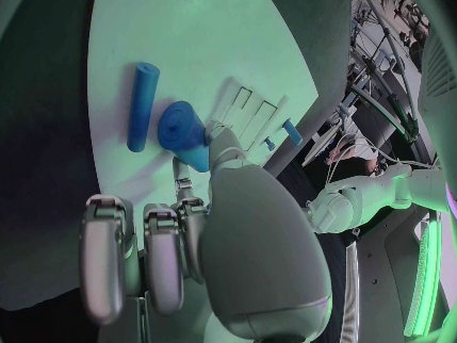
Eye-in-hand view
1. how long the blue cylinder in real life
A. 50 millimetres B. 35 millimetres
A
2. Estimate depth: the blue cylinder.
A. 74 millimetres B. 49 millimetres
A
